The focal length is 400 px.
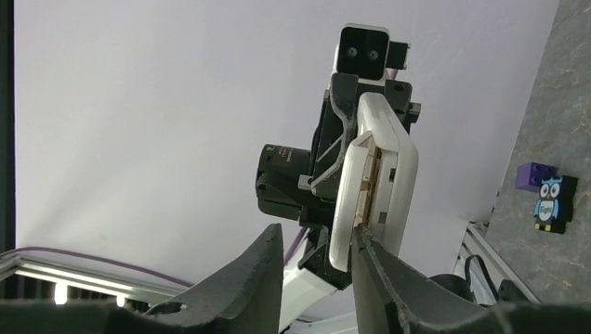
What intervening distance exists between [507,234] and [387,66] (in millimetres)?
399

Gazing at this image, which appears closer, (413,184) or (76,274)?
(413,184)

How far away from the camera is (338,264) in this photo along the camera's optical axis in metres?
0.155

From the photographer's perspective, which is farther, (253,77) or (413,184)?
(253,77)

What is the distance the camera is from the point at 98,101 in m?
0.802

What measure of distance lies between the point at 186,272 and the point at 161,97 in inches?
14.23

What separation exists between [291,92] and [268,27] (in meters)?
0.121

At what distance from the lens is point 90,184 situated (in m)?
0.840

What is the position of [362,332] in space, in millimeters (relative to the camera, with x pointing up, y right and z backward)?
(-50, 20, -116)

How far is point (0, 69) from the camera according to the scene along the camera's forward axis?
6.816 ft

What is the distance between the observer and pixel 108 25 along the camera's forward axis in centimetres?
77.0

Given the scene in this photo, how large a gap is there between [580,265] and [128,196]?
776mm

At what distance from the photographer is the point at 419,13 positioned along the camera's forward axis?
698mm

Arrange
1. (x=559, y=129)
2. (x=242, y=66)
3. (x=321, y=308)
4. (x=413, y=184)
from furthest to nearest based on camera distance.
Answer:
(x=321, y=308)
(x=242, y=66)
(x=559, y=129)
(x=413, y=184)

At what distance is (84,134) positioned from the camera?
0.820m

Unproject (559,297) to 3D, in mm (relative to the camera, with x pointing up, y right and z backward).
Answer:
(-150, 304, -432)

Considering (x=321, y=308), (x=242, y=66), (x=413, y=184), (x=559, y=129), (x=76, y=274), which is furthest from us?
(x=76, y=274)

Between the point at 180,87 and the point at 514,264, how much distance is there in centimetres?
64.5

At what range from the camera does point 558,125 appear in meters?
0.517

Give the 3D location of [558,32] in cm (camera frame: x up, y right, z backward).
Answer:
(19.9, 39.1, -57.5)

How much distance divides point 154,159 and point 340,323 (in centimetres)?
49.8

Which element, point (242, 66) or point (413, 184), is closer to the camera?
point (413, 184)

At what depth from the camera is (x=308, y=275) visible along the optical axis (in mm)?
425
